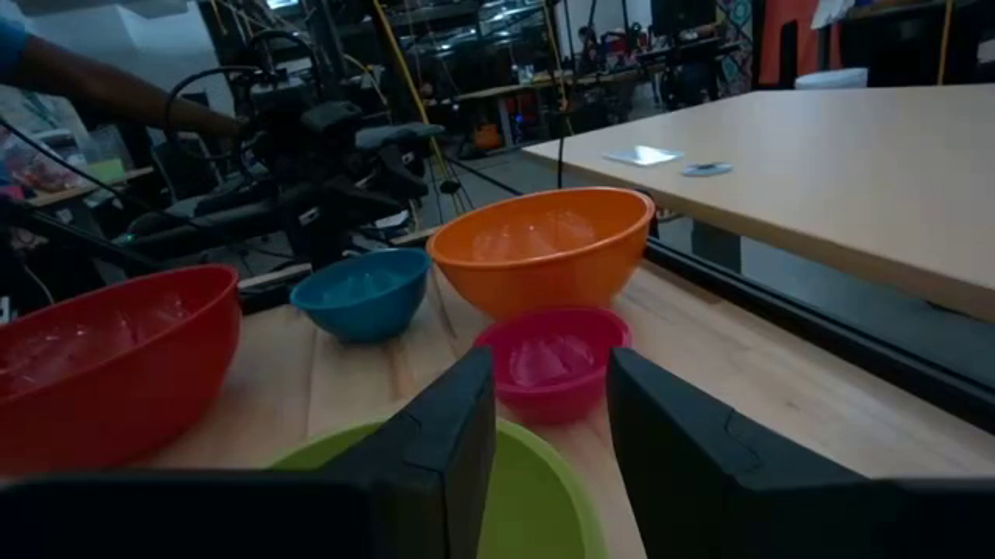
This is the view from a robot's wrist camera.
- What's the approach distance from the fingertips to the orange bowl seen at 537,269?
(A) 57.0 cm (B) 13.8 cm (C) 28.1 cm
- (C)
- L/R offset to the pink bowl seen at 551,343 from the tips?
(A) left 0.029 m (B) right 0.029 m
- (B)
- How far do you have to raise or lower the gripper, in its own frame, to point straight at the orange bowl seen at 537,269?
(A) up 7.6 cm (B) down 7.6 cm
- (B)
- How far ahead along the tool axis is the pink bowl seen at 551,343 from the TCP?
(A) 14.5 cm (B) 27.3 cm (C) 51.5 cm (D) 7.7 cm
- (B)
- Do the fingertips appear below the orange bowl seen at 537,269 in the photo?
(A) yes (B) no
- (A)
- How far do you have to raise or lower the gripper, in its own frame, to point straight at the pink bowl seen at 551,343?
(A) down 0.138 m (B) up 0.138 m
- (A)
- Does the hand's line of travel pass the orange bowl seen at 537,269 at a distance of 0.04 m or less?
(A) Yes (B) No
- (B)
